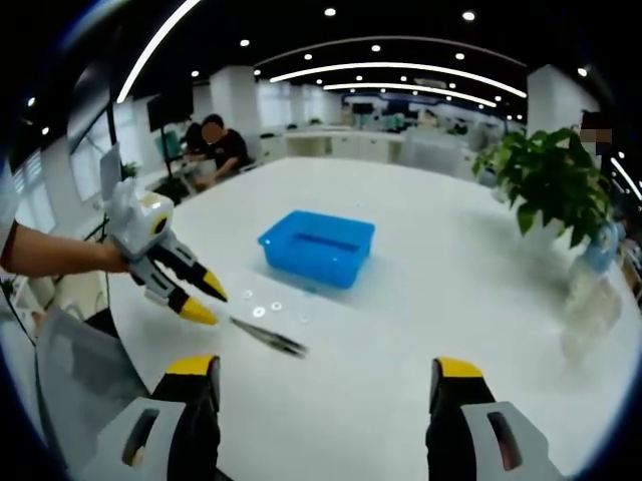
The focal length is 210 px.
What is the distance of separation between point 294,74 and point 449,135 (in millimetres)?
4673

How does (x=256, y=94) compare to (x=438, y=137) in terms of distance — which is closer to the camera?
(x=438, y=137)

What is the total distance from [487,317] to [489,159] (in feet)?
1.305

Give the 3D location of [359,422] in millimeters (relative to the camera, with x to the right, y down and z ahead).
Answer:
(36, 169, 163)

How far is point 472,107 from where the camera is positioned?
351.0 cm

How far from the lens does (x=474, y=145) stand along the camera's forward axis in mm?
1998

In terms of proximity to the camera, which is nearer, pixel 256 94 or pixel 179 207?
pixel 179 207

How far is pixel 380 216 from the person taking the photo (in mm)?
500

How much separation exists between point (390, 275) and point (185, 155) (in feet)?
6.698

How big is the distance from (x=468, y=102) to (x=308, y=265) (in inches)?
250.82

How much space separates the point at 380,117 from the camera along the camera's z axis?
433.1 cm

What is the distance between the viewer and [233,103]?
2.799 m

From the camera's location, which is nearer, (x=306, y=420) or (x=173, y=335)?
(x=306, y=420)

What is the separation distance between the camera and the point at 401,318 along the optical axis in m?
0.267

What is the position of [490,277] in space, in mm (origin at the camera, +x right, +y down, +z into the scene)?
(313, 42, 311)

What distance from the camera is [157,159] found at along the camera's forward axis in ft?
9.111

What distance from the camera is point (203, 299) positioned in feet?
1.003
